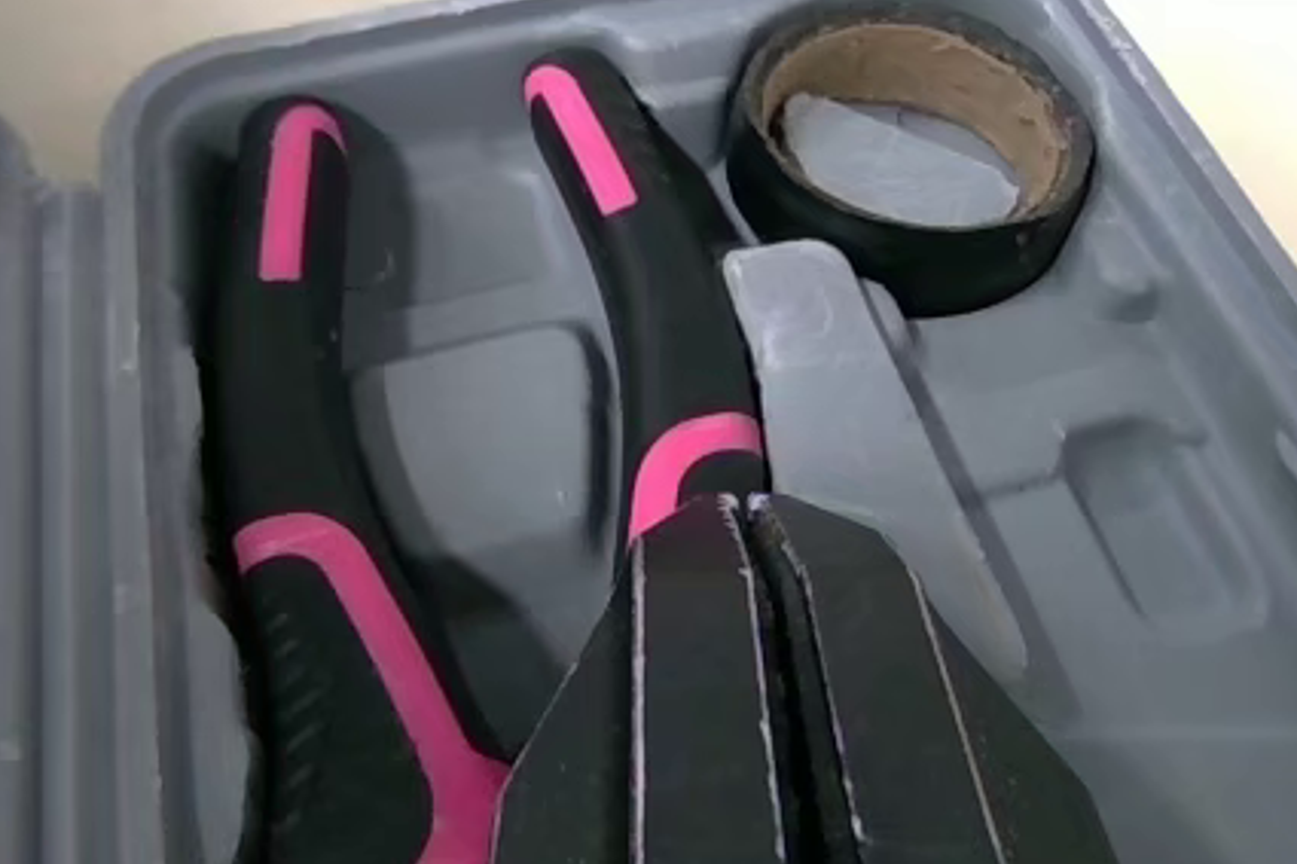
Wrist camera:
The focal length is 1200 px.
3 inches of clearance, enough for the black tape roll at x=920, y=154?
yes
